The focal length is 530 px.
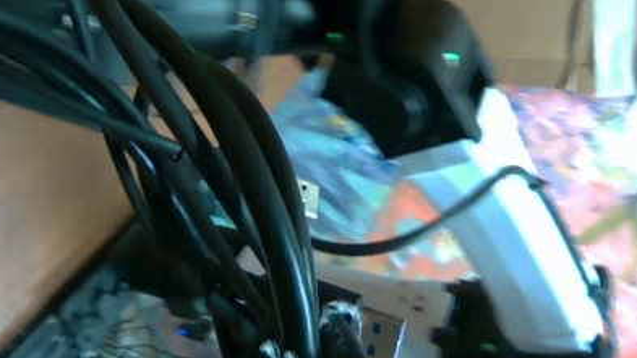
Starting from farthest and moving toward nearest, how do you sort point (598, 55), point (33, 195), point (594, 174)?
point (594, 174)
point (598, 55)
point (33, 195)

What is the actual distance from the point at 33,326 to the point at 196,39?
1.267ft

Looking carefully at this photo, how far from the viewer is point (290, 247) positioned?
0.280 feet

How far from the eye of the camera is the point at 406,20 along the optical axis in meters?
0.270

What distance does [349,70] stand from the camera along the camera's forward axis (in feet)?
0.879

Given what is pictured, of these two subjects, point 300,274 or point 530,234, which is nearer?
point 300,274

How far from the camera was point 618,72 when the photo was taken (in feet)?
2.621

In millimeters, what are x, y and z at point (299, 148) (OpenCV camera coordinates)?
(-43, -69, 1171)

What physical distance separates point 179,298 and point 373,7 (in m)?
0.362

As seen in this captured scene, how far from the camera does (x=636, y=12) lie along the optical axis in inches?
29.38

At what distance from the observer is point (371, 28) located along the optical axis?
26.4cm

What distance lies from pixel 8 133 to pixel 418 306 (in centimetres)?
37.4

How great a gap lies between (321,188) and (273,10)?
952 millimetres

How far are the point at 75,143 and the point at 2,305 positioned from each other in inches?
6.25

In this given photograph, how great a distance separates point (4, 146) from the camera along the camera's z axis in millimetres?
441

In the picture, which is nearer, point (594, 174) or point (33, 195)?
point (33, 195)

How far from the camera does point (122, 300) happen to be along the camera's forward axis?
554mm

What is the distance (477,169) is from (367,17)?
4.03 inches

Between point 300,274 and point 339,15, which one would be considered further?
point 339,15

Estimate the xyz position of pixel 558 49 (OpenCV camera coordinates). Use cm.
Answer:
(37.7, -20.4, 81.7)

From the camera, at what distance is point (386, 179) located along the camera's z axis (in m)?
1.125

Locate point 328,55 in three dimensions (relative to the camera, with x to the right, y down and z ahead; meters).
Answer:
(0.005, -0.067, 0.283)

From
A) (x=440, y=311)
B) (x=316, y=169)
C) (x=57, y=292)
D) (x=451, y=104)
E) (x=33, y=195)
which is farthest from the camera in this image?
(x=316, y=169)
